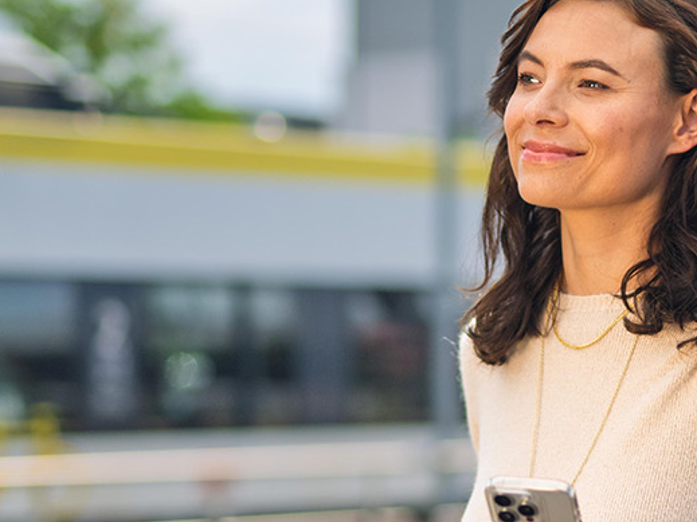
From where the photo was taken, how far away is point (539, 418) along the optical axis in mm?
2213

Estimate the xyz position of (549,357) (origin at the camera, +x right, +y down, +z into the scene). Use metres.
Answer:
(0.24, 0.12, 2.24)

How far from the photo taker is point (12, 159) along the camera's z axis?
13177 mm

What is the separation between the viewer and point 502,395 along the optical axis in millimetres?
2297

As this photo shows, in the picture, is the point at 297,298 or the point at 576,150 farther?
the point at 297,298

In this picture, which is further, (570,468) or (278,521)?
(278,521)

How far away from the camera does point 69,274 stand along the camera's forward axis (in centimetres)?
1325

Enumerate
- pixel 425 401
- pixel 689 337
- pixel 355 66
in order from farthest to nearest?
pixel 355 66, pixel 425 401, pixel 689 337

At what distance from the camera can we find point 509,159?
7.59 ft

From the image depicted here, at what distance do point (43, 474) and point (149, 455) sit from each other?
3.00 feet

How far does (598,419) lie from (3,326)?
11.2 meters

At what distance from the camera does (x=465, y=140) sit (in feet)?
62.1

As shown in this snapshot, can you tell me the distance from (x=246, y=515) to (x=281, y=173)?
2.63 meters

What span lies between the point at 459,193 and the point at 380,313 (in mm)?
1316

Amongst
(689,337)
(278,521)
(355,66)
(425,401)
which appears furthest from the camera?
(355,66)

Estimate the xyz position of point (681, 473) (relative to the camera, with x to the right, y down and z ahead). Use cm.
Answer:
(37, 23, 202)

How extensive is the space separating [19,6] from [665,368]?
4722cm

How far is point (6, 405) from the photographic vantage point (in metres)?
12.9

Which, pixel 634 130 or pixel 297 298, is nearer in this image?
pixel 634 130

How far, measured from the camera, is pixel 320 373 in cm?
1443

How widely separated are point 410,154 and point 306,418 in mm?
2391

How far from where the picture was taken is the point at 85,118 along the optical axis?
13990 mm

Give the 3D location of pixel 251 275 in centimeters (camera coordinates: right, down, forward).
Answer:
(-72, 11, 1414)
